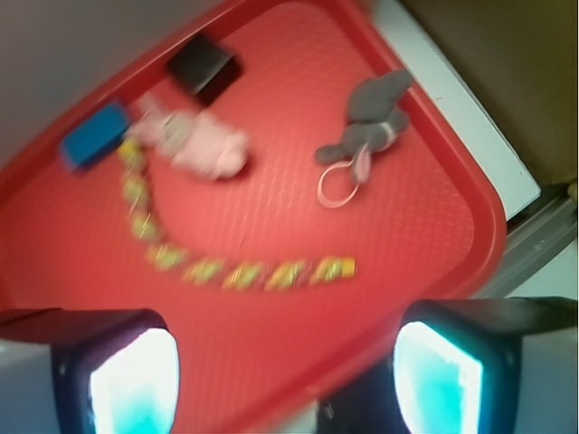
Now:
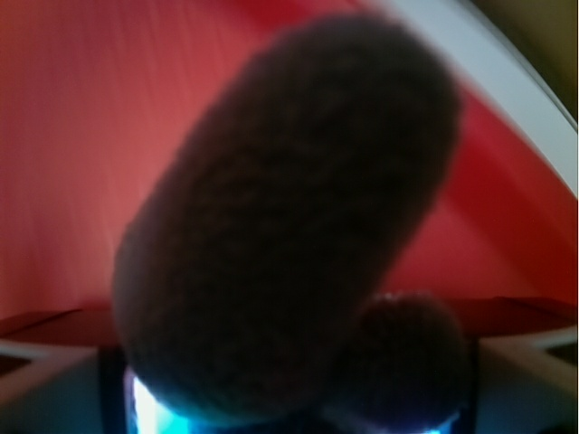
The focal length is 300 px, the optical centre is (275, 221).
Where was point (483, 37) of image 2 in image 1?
[449, 68]
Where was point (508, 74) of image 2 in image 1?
[456, 84]
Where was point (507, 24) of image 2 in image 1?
[459, 64]
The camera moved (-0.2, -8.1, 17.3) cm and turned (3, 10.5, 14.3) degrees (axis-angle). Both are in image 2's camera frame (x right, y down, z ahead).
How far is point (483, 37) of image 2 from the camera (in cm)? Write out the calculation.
Match in image 1: (449, 68)
Lens distortion: too large to triangulate
Depth by eye ~ 8.9 cm
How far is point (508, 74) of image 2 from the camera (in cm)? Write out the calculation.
Match in image 1: (456, 84)
Lens distortion: too large to triangulate
Depth by eye ~ 8.9 cm
